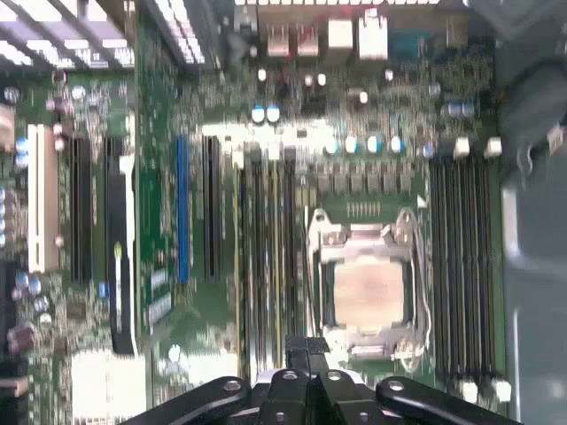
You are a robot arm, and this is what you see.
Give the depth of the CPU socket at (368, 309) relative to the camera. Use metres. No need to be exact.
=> Somewhere near 0.22 metres.
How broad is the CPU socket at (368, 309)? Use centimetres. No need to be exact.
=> Just about 7 centimetres.
